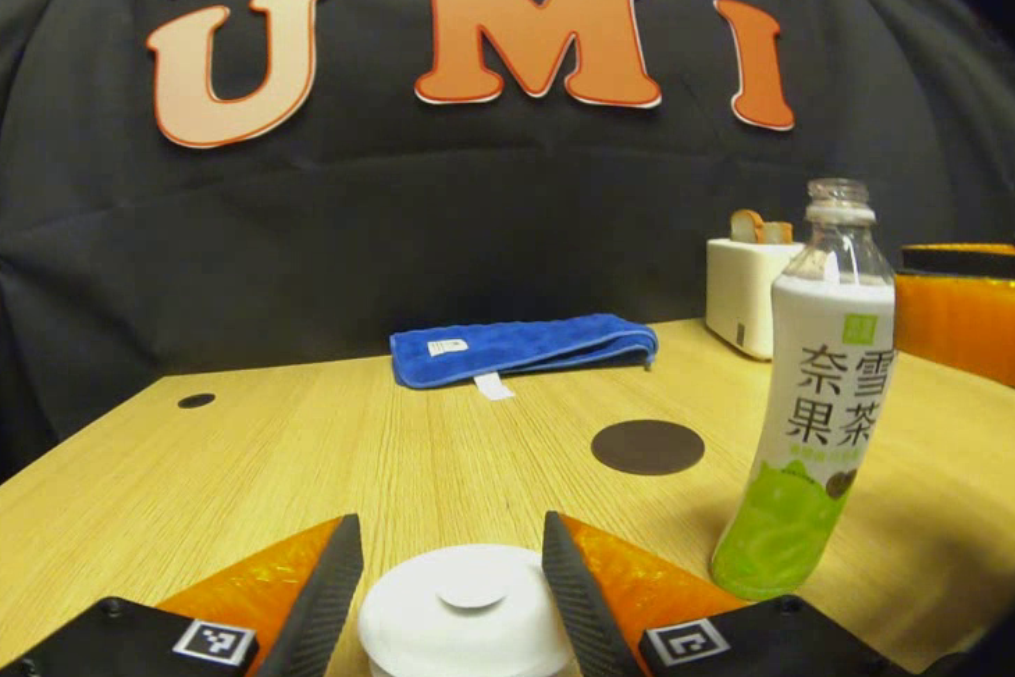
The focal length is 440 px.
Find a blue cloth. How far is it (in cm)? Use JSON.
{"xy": [591, 338], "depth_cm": 56.1}
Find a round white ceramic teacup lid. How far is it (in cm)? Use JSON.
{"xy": [462, 633], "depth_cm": 11.0}
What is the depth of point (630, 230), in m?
0.605
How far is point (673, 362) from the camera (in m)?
0.529
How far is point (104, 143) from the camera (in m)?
0.497
